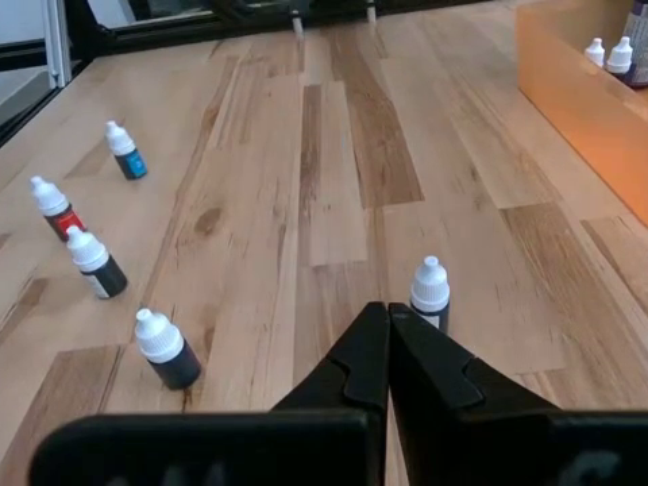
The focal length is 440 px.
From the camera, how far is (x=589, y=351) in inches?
7.78

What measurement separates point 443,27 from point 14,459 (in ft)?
1.96

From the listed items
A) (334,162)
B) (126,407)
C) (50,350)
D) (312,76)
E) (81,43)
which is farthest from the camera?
(81,43)

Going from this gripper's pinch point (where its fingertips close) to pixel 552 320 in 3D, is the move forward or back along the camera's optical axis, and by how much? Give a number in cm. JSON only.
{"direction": "forward", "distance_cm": 10.5}

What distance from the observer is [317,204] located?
31.4cm

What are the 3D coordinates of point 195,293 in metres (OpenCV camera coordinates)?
(-0.076, 0.030, 0.266)

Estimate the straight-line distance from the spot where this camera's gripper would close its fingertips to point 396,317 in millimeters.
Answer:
15

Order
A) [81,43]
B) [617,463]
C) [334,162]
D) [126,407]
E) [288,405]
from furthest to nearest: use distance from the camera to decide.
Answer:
[81,43] → [334,162] → [126,407] → [288,405] → [617,463]

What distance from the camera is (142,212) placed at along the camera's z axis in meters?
0.34

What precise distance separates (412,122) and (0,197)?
0.36 meters

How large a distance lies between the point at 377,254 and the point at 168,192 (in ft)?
0.61

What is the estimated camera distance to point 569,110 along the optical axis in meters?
0.31

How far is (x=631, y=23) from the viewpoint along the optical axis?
34.1 cm

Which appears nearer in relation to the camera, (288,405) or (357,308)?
(288,405)

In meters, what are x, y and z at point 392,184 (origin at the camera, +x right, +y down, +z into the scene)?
(0.050, -0.043, 0.320)

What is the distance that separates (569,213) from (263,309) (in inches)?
7.68

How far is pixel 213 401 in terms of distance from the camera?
21.0 cm

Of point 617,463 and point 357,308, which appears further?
point 357,308

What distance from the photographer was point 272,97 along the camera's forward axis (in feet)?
1.53

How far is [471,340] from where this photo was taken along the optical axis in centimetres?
21.2

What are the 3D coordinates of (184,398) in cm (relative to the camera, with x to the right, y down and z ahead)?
(-6.6, 7.4, 21.3)

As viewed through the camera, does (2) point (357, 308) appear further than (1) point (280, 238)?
No

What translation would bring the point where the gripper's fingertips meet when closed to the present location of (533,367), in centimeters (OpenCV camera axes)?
(8.0, 3.8, 8.8)

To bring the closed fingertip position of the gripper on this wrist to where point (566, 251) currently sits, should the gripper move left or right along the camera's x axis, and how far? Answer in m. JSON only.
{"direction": "right", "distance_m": 0.123}

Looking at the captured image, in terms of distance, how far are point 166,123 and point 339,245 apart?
0.27 meters

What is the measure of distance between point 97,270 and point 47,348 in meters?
0.05

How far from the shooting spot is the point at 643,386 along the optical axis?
181mm
